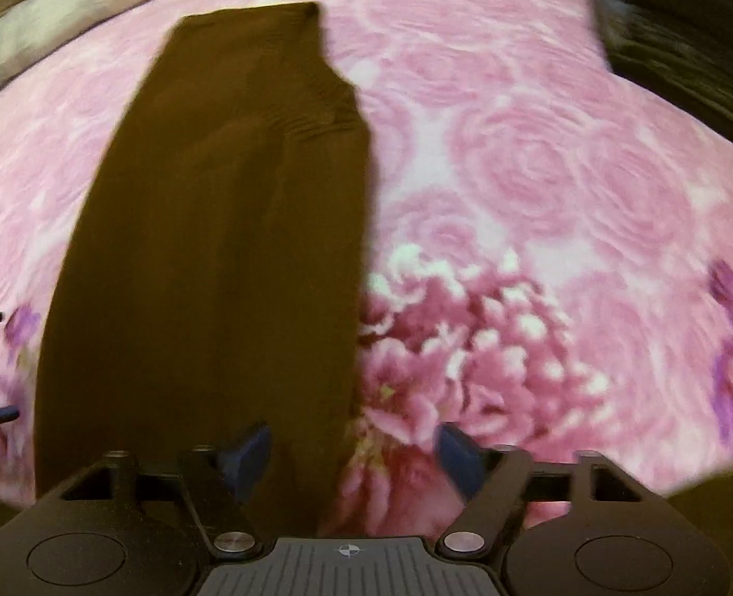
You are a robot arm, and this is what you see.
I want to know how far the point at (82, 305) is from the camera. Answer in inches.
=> 8.9 in, roughly.
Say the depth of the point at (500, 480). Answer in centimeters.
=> Estimated at 7.4 cm.
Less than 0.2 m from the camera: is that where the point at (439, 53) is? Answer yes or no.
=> no
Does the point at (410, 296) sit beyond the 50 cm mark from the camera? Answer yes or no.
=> no
